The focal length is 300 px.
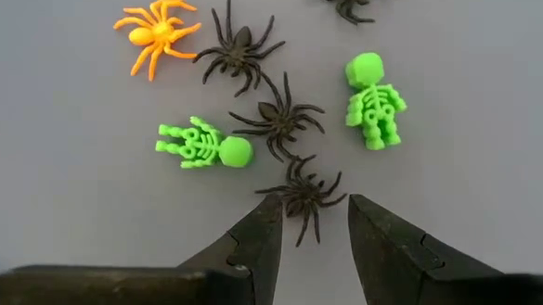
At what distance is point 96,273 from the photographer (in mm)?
36

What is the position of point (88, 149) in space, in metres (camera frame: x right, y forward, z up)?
(-0.067, 0.112, 0.001)

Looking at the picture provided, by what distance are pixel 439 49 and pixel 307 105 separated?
0.053 metres

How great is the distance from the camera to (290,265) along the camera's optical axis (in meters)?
0.112

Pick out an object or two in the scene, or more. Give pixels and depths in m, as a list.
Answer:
- orange spider (157, 32): 0.109 m
- black spider (303, 193): 0.110 m

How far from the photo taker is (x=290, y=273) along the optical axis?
112 millimetres

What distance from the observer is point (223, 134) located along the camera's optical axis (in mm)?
110

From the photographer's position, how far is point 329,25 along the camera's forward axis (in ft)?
0.362

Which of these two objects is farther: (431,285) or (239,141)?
(239,141)

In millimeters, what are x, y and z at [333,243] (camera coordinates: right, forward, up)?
(23, 112, -34)

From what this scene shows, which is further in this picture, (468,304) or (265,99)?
(265,99)

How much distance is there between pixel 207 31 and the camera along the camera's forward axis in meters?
0.111

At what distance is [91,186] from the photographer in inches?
4.40

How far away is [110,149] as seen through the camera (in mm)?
111

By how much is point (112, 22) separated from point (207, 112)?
48 millimetres

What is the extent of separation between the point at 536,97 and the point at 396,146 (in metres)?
0.056

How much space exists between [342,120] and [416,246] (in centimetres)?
5.7
